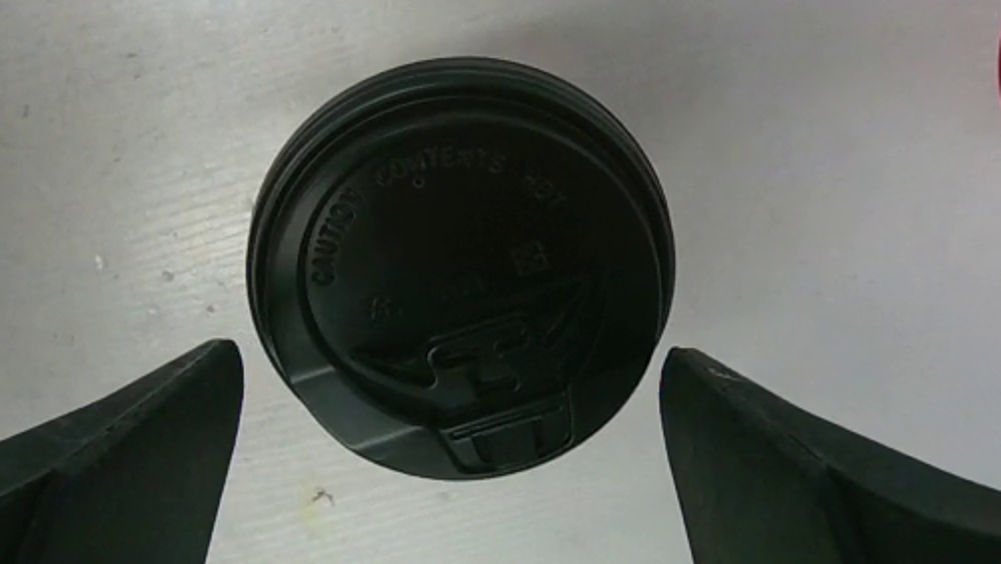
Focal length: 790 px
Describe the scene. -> A round black cup lid is seen from above on a pale, slightly marked surface. Two dark gripper fingers reach in from the lower left and lower right. A bit of something red shows at the right edge.
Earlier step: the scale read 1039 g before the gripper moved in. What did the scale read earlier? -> The scale read 1039 g.
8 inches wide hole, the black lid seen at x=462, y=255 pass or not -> Yes
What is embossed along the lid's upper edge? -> Raised lettering there reads "CAUTION CONTENTS HOT".
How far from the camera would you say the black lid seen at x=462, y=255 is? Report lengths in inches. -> The black lid seen at x=462, y=255 sits about 5.9 inches away.
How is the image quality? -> Dim and slightly blurry
